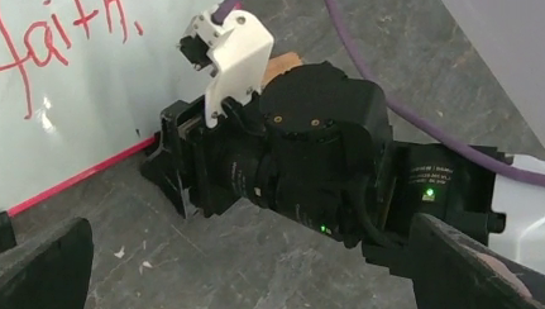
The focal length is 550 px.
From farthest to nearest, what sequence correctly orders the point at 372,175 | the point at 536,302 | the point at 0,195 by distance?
the point at 0,195 → the point at 372,175 → the point at 536,302

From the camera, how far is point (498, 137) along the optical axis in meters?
0.75

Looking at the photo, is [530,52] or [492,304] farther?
[530,52]

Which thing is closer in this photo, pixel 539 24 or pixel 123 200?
pixel 123 200

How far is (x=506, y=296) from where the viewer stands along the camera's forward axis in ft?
0.30

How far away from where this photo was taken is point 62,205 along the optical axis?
0.46m

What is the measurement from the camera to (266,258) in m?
0.53

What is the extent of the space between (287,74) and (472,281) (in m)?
0.24

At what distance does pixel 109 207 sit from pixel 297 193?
0.675 ft

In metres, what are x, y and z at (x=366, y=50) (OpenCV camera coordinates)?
(0.120, -0.134, 0.710)

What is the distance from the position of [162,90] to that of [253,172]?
6.15 inches

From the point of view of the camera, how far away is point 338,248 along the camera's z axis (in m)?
0.57

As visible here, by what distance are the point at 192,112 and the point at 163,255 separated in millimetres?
156

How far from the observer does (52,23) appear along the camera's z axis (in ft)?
1.34

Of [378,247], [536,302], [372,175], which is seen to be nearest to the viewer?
[536,302]

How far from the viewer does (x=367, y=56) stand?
705mm

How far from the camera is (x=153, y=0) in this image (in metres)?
0.47

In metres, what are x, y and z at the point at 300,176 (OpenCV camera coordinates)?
(0.017, 0.014, 0.337)

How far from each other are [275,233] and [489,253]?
43.3 cm

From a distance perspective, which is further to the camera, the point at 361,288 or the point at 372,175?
the point at 361,288

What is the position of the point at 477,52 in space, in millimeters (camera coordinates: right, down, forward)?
(299, -149, 810)

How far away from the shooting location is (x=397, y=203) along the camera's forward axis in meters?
0.34

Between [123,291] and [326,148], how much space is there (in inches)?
9.62
